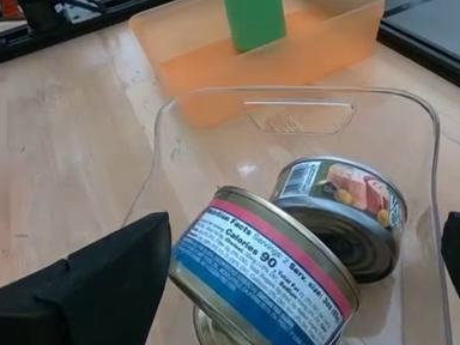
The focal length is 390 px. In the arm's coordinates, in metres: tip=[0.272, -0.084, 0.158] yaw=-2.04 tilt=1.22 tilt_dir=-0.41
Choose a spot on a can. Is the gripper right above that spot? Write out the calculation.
Can: pixel (256, 271)
Where the gripper would land: (319, 318)
Offset right in the picture ≈ -0.022 m
Offset up in the picture ≈ 0.012 m
Picture right, in the arm's axes = (cos(yaw), sin(yaw)) = (cos(-2.04), sin(-2.04)) = (-0.452, -0.892)
Picture up, in the arm's axes = (-sin(yaw), cos(yaw)) = (0.892, -0.452)
Move = offset right × picture right + offset up × picture up = -0.022 × (-0.452, -0.892) + 0.012 × (0.892, -0.452) = (0.021, 0.014) m
Goal = tip + move = (0.272, -0.084) + (0.021, 0.014) = (0.293, -0.070) m
Distance to move = √(0.021² + 0.014²) = 0.025 m
Lined up (within 0.02 m)? 0.025 ≥ 0.02, so no
